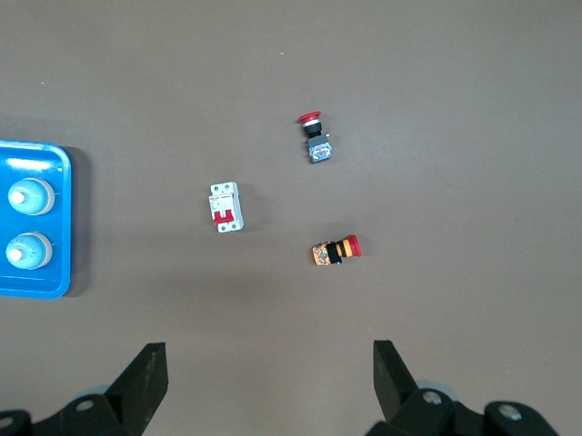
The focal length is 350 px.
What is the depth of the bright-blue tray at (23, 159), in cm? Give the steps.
Actual size ≈ 26.3 cm
Edge pixels: (35, 143), (35, 298)
Apparent size = 298 − 143 = 155 px
Distance = focal length × actual size / apparent size = 350 × 26.3 / 155 = 59.4 cm
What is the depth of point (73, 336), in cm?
63.7
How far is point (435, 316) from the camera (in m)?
0.620
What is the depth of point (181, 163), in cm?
59.9
